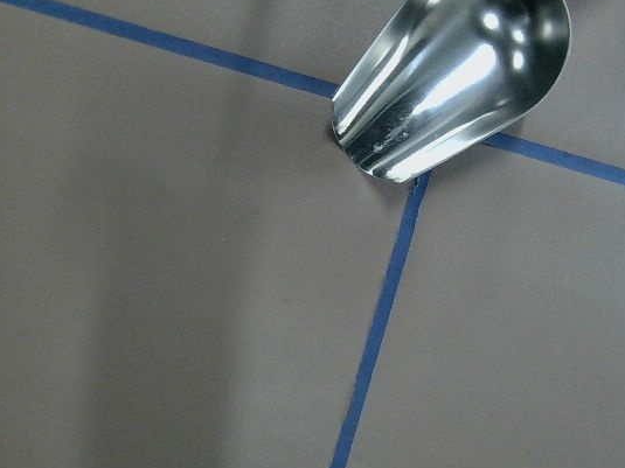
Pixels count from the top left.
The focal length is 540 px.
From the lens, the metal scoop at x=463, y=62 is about 0.316 metres away.
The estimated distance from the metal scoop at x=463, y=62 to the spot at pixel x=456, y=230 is 0.106 metres.
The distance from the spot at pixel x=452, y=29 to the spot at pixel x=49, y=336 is 0.314 metres.
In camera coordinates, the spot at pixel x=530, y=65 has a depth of 0.309 metres.
